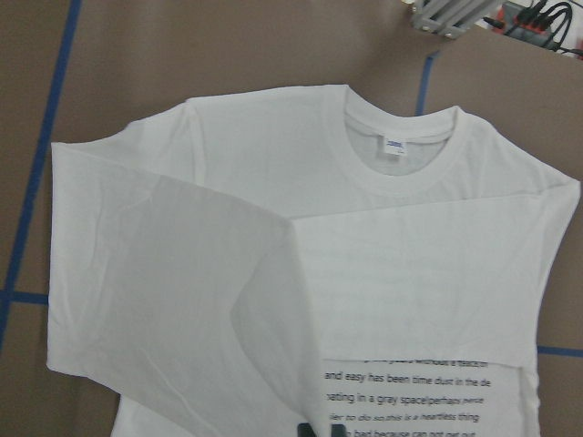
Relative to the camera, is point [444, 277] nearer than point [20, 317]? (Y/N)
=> N.
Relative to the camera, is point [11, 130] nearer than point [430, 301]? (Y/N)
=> Y.
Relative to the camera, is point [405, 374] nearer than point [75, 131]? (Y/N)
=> N.
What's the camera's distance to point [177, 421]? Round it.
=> 42 cm.
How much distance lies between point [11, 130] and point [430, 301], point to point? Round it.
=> 48 cm.
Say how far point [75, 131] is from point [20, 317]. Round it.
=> 19 cm.
